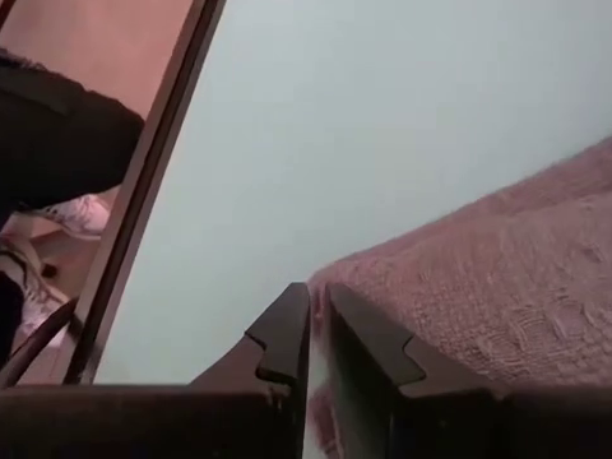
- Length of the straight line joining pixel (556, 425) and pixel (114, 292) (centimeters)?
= 14.1
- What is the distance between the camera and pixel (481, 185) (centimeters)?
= 13.7
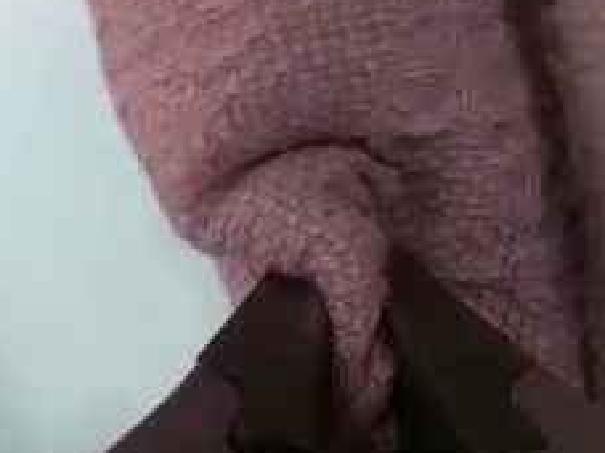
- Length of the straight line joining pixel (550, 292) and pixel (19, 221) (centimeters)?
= 10.5
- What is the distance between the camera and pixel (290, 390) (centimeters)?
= 7.1
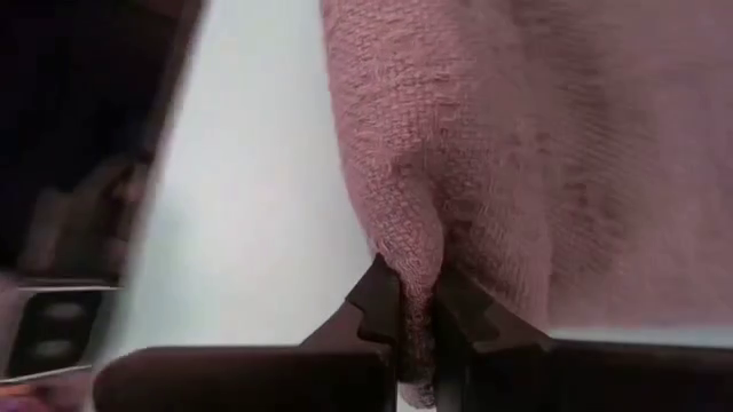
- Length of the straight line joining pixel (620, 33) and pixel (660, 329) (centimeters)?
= 11.3
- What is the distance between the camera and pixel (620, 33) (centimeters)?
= 14.3
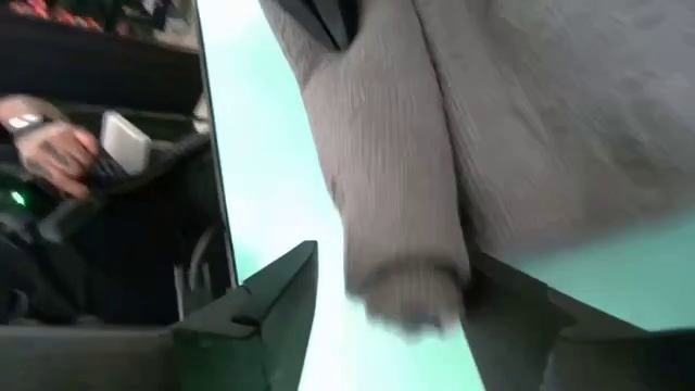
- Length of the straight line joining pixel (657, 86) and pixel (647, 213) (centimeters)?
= 3.7
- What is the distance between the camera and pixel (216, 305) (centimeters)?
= 6.5
